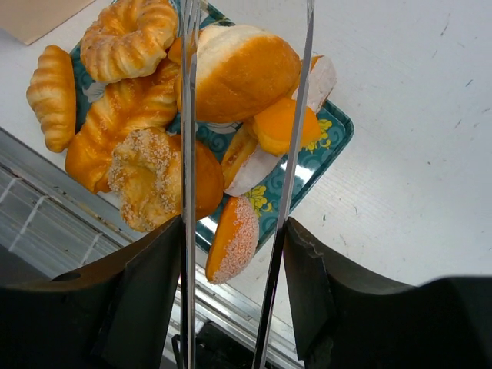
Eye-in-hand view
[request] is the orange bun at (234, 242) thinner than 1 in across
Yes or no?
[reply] no
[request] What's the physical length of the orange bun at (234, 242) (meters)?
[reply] About 0.106 m.
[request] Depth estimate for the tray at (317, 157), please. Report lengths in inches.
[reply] Approximately 16.6 in.
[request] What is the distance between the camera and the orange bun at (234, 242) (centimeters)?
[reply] I'd say 35.9 cm.
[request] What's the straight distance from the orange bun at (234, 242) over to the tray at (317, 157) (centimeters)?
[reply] That's roughly 16.8 cm.
